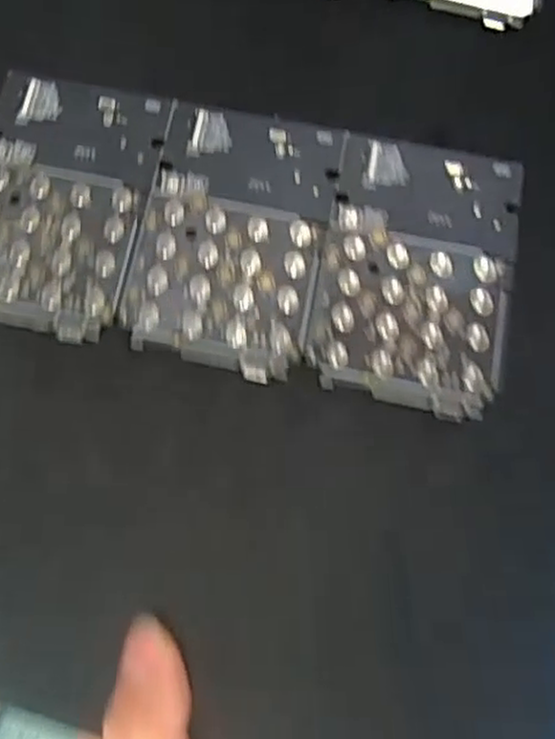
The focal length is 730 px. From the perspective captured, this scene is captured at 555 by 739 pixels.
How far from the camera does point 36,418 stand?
0.209m

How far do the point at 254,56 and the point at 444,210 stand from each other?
0.091 m

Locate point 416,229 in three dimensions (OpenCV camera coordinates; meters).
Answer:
(0.042, -0.044, 0.223)

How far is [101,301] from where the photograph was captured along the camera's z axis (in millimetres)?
213

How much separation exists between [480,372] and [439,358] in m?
0.012

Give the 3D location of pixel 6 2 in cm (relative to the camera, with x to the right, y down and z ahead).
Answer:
(-9.5, -12.9, 23.7)

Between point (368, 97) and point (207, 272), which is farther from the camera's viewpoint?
point (368, 97)

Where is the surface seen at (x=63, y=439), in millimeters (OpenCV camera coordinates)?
(-62, 19, 209)

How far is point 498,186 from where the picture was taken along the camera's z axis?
0.227 metres

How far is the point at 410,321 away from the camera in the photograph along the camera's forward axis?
0.718ft

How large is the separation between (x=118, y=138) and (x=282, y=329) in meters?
0.080

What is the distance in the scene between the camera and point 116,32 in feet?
0.797

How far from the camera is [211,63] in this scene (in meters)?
0.254

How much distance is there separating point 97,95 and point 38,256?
0.186 feet

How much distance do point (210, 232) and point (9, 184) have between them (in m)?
0.065

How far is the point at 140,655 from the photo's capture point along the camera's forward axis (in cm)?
19.4

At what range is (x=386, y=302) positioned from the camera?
0.721 ft

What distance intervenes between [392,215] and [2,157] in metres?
0.123

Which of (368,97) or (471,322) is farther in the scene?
(368,97)

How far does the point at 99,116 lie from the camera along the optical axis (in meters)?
0.222
